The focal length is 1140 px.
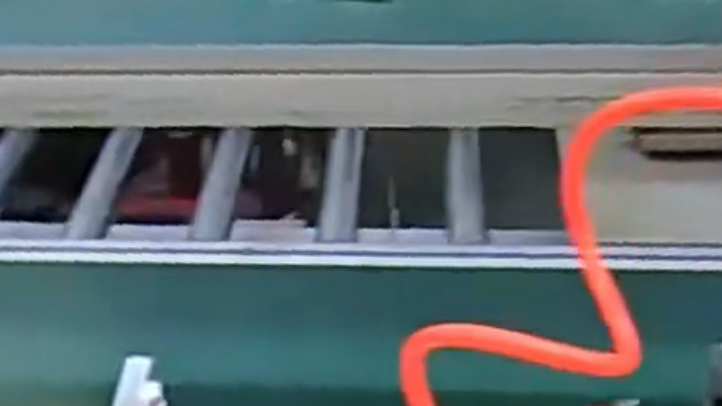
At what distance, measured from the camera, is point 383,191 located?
1.713 metres

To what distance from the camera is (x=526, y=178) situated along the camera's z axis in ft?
4.605

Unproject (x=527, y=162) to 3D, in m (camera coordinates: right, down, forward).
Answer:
(0.203, -0.050, 1.399)

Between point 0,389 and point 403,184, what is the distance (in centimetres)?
84.3

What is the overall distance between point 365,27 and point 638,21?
0.663 ft

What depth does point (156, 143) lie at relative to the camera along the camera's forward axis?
7.139ft

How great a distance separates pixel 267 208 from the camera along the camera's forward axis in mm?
2096

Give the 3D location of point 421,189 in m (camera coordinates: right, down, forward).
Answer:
(0.090, -0.020, 1.712)

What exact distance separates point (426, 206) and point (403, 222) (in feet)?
0.135

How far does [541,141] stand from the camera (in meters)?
1.389

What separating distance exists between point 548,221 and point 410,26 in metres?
0.605

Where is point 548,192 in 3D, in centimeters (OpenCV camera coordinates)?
(22.9, -1.3, 140.2)

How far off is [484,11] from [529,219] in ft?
1.998

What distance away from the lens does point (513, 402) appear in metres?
1.002

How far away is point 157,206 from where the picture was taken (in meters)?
2.190

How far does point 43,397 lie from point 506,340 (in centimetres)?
61.2

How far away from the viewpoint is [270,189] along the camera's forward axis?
83.15 inches

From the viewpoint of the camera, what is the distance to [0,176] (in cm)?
140.2
